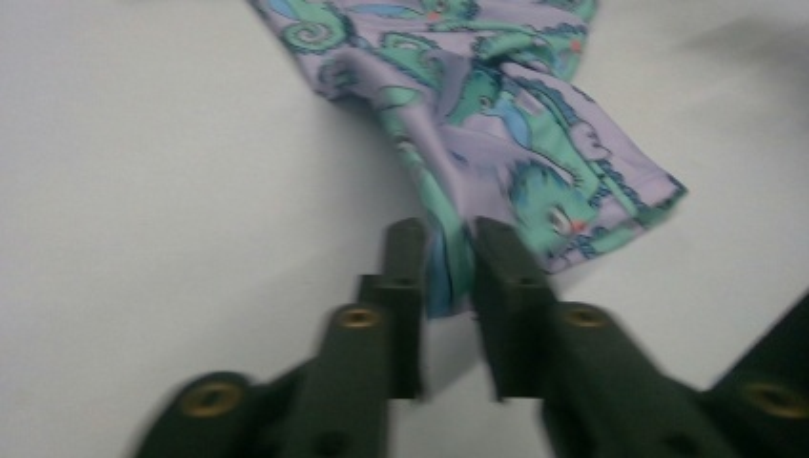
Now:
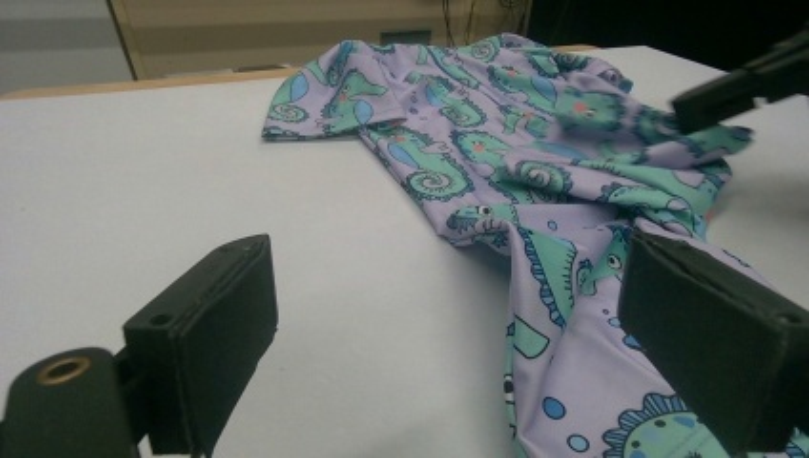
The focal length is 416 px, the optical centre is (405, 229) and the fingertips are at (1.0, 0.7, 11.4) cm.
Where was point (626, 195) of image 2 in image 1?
[494, 44]
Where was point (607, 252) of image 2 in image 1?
[478, 95]
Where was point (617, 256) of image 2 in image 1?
[488, 98]
